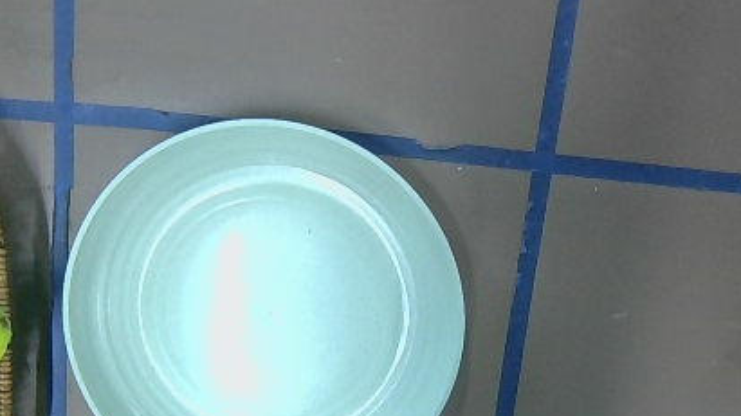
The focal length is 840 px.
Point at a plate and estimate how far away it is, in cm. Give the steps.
Location: (267, 307)
Opposite edges: (64, 314), (464, 314)
Size in pixels = 464 - 64 = 400 px
Real size ≈ 19.6 cm
Distance from the camera = focal length × real size / size in pixels = 840 × 19.6 / 400 = 41.2 cm
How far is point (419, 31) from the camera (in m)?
0.403
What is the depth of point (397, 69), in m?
0.408
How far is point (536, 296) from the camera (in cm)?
43.4
